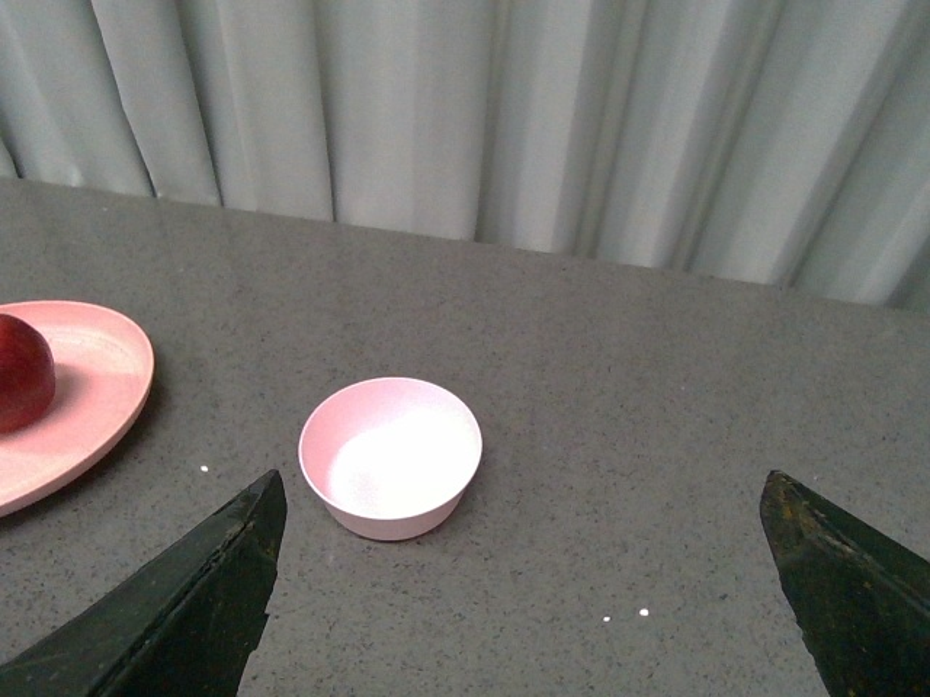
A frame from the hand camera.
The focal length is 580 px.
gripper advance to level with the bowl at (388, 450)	26.5 cm
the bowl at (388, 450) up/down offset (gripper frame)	21.0 cm down
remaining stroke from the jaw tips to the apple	27.1 cm
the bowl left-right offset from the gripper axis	6.7 cm left
